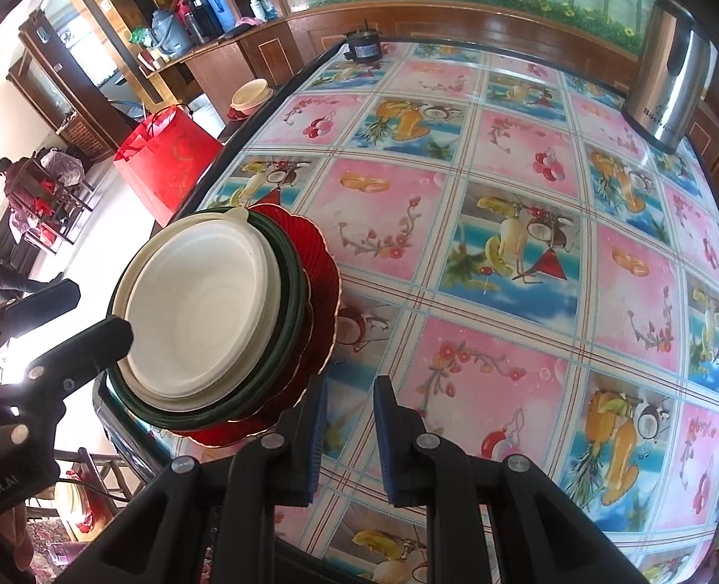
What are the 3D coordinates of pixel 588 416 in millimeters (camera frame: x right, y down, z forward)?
(178, 93, 166)

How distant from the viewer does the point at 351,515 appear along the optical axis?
0.168 m

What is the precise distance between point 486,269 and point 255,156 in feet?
1.042

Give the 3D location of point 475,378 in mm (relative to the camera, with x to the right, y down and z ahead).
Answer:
(85, 62, 200)

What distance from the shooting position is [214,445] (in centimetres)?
16.3

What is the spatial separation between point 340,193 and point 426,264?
11.8cm

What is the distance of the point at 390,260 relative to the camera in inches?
9.92

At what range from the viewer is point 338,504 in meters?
0.173

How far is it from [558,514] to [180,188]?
0.760 m

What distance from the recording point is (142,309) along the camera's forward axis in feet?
0.612

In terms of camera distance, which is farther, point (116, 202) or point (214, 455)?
point (116, 202)

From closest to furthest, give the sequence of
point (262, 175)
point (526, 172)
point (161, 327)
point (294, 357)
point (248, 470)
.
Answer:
1. point (248, 470)
2. point (294, 357)
3. point (161, 327)
4. point (526, 172)
5. point (262, 175)

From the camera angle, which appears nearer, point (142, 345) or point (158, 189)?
point (142, 345)

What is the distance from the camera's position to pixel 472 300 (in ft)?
0.734

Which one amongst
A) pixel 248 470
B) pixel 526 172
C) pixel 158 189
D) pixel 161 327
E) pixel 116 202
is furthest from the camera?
pixel 116 202

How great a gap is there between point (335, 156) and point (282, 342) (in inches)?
9.53

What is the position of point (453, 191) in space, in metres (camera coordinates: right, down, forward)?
(0.091, -0.097, 0.269)

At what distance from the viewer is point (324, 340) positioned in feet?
0.600

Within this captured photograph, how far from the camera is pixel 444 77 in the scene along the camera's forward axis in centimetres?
36.9

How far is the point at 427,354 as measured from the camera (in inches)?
8.41

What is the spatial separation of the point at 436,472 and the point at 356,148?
33.3 centimetres

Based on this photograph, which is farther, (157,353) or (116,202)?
(116,202)

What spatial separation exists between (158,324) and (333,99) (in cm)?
38.6
